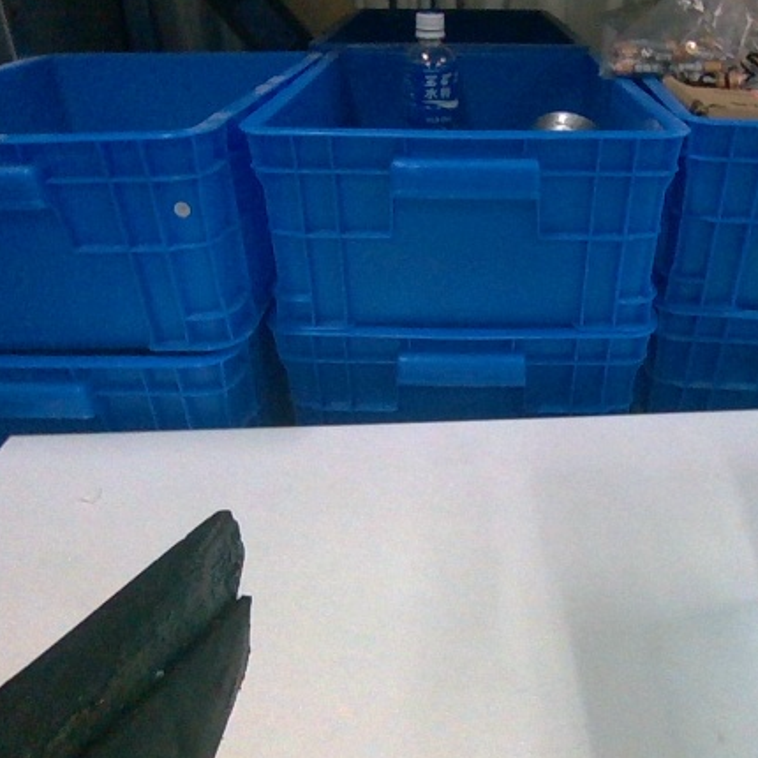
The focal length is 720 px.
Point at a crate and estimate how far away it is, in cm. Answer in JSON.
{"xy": [497, 222], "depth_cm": 52.4}
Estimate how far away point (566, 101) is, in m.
0.873
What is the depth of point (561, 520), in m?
0.463
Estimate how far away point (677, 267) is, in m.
0.597
